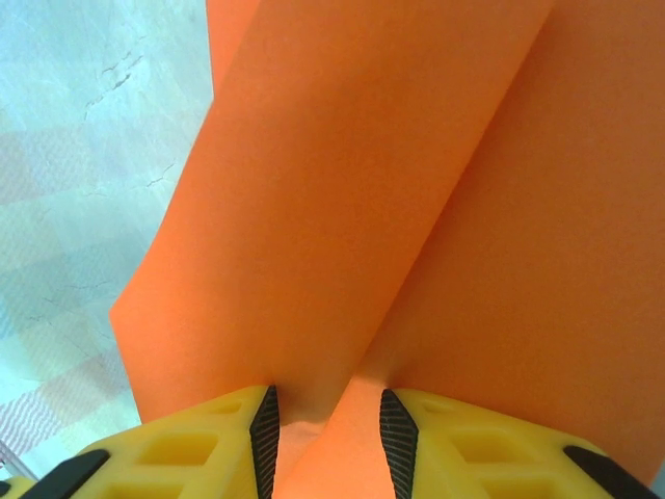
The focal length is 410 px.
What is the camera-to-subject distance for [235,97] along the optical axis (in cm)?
8.0

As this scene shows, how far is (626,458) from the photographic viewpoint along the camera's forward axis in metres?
0.067

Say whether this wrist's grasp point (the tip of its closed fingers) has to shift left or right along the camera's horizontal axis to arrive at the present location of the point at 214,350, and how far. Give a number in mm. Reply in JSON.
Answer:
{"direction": "left", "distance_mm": 29}

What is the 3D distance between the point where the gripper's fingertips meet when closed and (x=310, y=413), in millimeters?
7

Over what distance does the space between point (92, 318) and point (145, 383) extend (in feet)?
0.301

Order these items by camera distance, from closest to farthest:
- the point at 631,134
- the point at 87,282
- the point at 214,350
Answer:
the point at 631,134 → the point at 214,350 → the point at 87,282

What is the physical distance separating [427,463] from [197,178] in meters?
0.069

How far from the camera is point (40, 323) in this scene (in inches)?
9.20

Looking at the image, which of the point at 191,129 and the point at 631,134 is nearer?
the point at 631,134

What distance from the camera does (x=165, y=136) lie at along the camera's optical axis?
106 millimetres

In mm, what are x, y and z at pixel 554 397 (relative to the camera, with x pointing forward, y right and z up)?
(70, 39, -25)

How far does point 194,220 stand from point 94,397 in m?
0.185

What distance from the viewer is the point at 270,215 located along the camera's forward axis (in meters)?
0.083

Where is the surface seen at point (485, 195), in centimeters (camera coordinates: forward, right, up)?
(6.6, 2.6, 0.9)

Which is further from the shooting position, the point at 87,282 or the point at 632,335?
the point at 87,282

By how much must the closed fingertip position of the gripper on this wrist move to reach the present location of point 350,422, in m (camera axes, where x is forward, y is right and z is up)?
(0.003, 0.004, -0.005)

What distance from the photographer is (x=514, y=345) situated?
71 mm

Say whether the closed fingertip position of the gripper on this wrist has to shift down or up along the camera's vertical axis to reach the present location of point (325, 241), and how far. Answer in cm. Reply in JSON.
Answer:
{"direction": "up", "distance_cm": 3.7}

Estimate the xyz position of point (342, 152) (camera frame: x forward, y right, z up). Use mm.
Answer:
(74, 3, 18)

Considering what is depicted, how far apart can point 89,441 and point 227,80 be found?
273mm

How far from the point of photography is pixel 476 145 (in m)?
0.064

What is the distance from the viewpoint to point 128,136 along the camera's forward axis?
117mm

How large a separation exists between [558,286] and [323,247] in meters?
0.042

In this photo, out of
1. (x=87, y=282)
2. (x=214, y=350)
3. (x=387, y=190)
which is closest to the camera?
(x=387, y=190)

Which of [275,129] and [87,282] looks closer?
[275,129]

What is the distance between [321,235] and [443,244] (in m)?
0.023

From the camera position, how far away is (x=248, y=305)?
0.298ft
